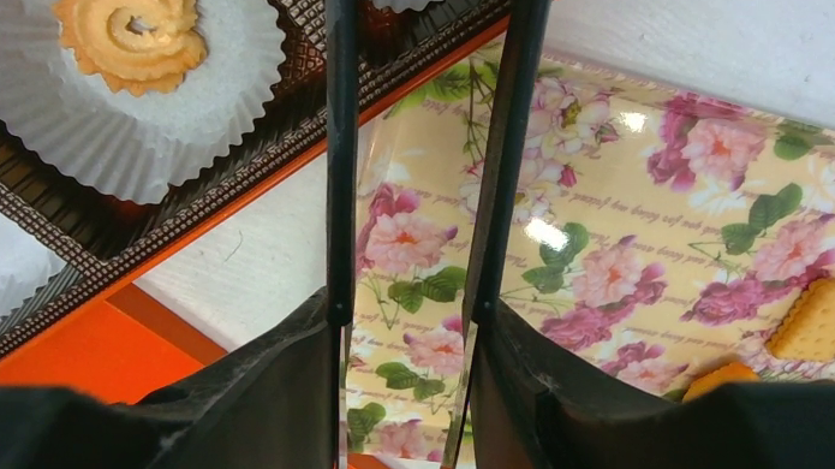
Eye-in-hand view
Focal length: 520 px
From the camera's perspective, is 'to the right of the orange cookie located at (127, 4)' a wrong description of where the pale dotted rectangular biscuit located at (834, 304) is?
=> No.
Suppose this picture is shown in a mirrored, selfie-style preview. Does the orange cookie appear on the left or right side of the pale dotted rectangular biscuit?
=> Right.
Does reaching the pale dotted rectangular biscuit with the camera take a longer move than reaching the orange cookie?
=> Yes.
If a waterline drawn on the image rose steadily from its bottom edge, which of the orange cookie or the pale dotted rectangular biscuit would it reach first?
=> The pale dotted rectangular biscuit.
